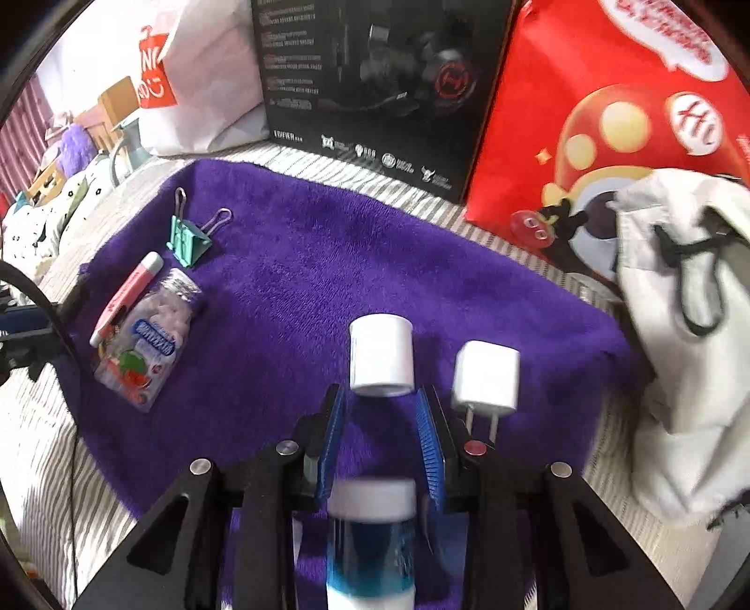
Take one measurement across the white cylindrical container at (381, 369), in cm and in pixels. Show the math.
True size ≈ 2.7 cm
Edge pixels: (351, 355), (412, 355)
Size in pixels = 412 - 351 = 61 px
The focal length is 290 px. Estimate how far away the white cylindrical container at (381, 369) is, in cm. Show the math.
Distance from the camera = focal length * true size / size in pixels = 290 * 2.7 / 61 = 12.8 cm
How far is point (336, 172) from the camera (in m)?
0.228
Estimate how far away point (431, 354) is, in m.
0.149
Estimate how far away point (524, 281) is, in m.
0.136
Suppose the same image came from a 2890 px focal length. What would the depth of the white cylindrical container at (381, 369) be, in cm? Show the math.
Distance from the camera = focal length * true size / size in pixels = 2890 * 2.7 / 61 = 127.9 cm
